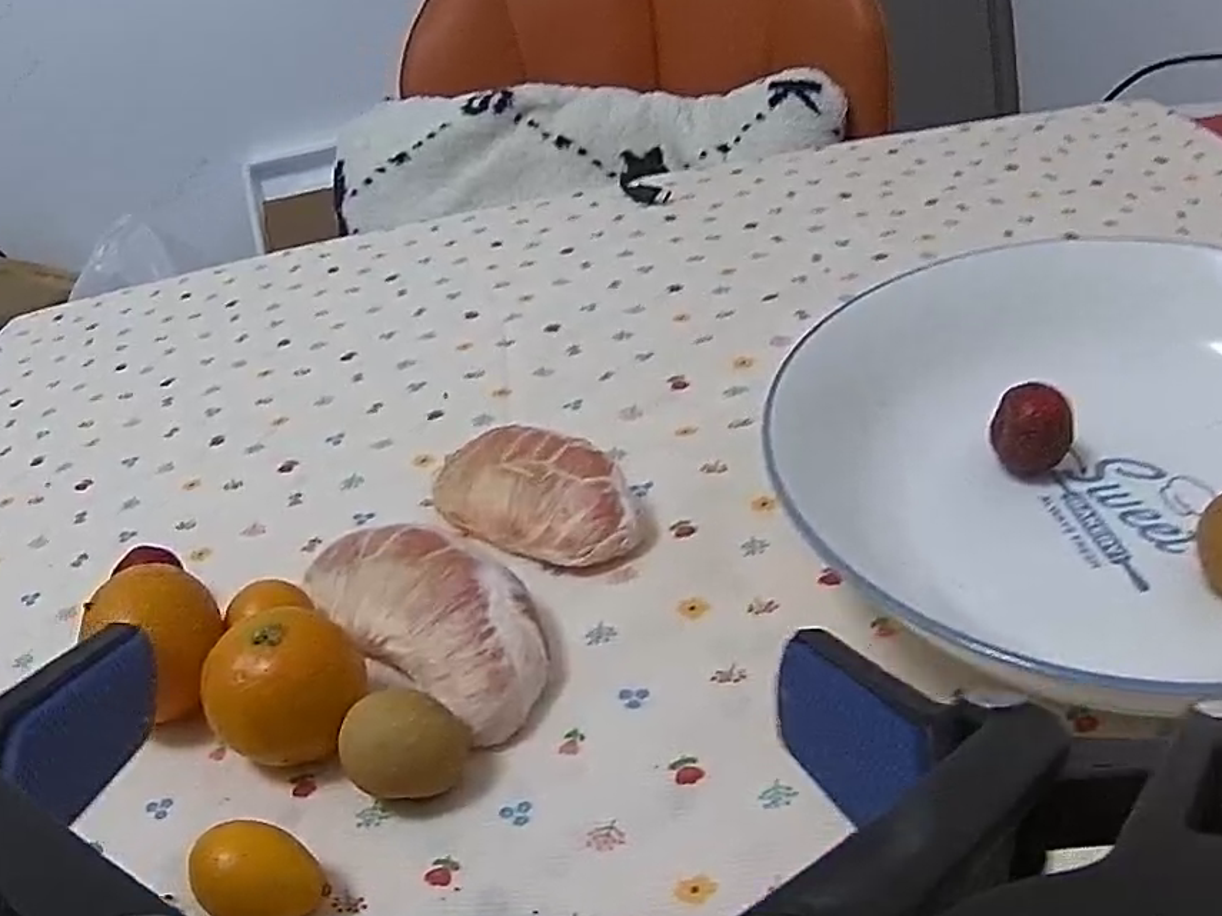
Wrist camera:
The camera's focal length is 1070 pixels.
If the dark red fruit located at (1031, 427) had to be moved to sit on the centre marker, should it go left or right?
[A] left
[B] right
A
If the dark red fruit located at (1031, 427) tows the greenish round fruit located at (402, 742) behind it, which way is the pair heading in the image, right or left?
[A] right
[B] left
A
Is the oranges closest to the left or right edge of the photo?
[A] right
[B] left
B
